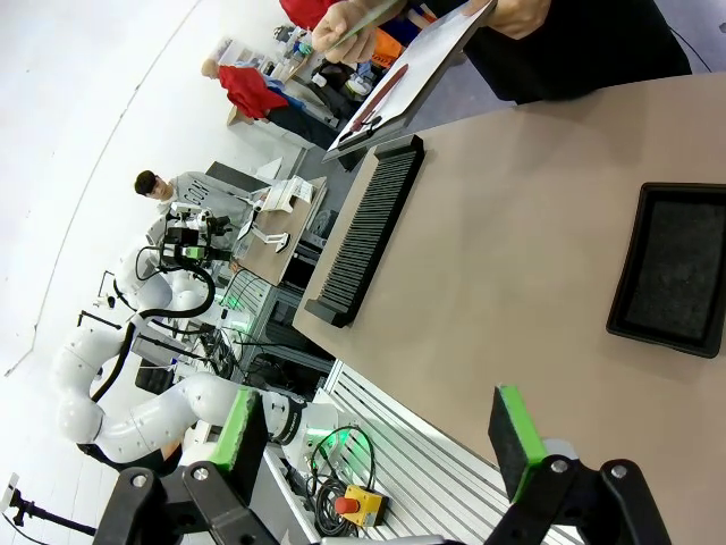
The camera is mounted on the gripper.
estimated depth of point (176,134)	4513 millimeters
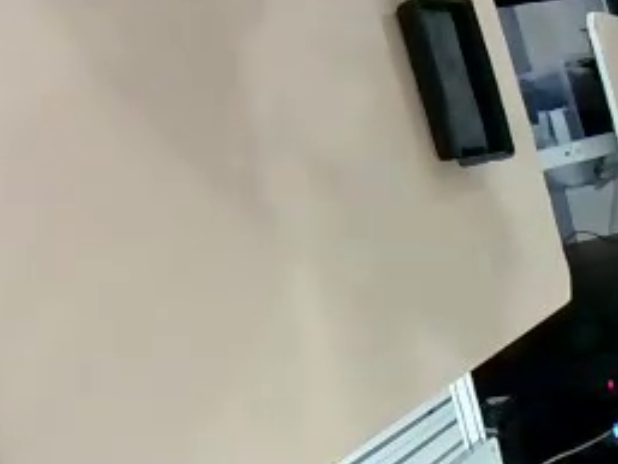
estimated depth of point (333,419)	648 millimeters
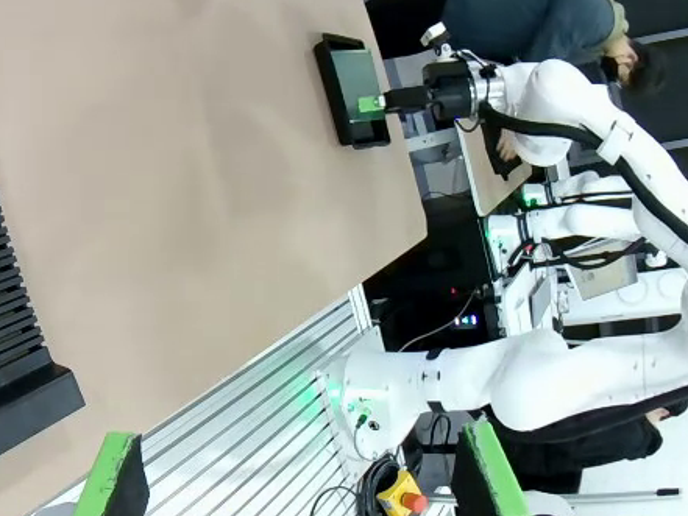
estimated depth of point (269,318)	649 millimeters
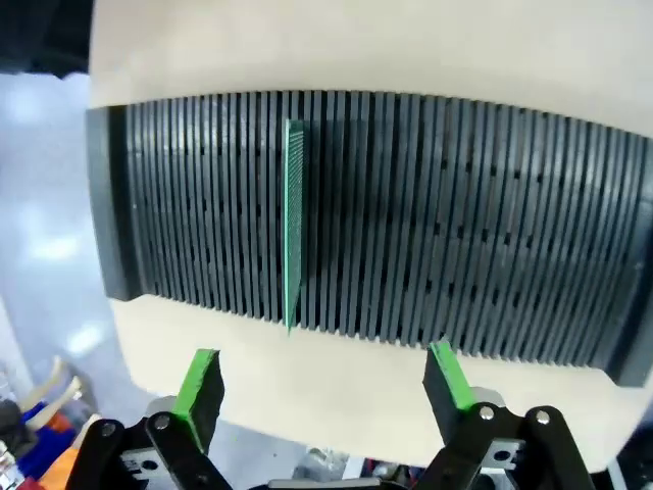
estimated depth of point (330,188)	243 millimeters
